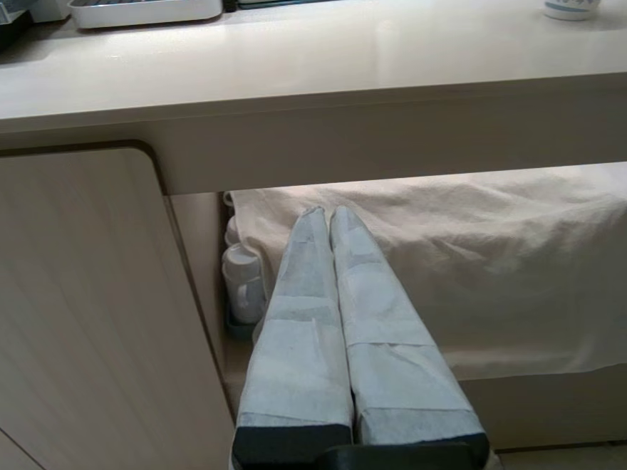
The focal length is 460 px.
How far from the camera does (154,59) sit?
0.498 metres

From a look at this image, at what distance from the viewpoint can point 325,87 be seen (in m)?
0.430

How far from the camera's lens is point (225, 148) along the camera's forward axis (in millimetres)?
453

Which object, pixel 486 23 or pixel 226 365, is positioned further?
pixel 226 365

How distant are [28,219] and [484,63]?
49.4 cm

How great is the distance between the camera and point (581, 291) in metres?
0.766

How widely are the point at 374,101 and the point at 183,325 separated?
0.391 metres

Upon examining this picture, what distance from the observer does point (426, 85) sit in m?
0.426

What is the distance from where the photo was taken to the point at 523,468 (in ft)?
3.364

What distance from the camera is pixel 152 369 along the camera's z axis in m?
0.685

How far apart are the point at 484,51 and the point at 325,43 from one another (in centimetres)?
16.5

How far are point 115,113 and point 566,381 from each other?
83.8 cm

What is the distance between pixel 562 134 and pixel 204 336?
1.640 ft

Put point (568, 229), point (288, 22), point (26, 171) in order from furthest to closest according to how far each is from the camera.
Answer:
point (568, 229) → point (288, 22) → point (26, 171)

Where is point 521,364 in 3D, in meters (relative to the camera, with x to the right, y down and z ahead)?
(0.347, 0.217, 0.778)

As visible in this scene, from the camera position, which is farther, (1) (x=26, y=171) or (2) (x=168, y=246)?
(2) (x=168, y=246)

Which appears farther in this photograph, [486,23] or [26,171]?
[486,23]

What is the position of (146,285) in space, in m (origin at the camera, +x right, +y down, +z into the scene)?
(-0.207, 0.063, 0.559)

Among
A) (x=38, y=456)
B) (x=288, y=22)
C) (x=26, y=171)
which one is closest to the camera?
(x=26, y=171)

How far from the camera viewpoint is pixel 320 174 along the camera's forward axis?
1.602 feet

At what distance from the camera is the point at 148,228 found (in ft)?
1.639

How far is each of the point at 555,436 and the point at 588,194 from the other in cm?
56.8

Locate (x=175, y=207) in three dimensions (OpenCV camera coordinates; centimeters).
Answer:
(-15.5, -3.1, 51.2)
